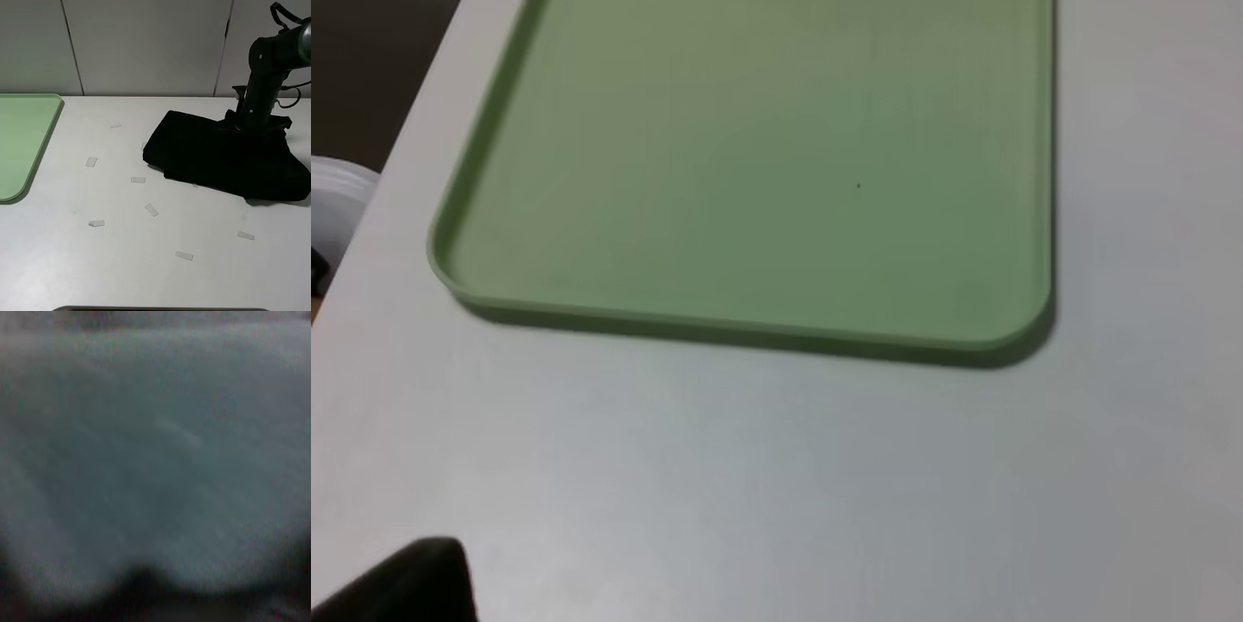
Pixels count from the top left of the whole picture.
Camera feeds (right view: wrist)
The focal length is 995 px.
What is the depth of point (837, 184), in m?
0.45
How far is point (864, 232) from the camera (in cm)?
44.0
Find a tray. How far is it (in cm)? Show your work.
Position in the image: (756, 135)
Endpoints: (466, 156), (1054, 160)
Apparent span = √((1054 − 466)² + (160 − 156)²) = 588 px
Actual span ≈ 26.8 cm
Distance from the camera = focal length × actual span ÷ apparent span = 995 × 26.8 ÷ 588 = 45.4 cm
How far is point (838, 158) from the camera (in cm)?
46.3
